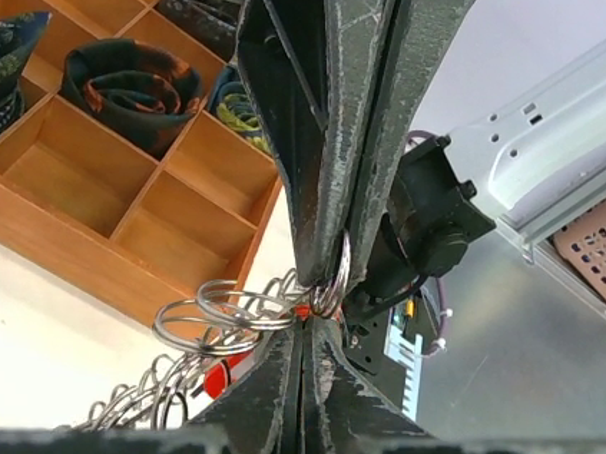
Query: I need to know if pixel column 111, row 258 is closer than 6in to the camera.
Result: Nope
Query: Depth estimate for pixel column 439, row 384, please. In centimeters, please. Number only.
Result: 50.2
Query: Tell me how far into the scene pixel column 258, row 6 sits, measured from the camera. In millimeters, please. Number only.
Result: 149
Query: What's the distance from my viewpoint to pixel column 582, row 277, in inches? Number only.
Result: 32.5
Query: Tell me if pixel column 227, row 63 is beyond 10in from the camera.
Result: Yep
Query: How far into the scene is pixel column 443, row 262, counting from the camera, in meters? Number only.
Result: 0.436
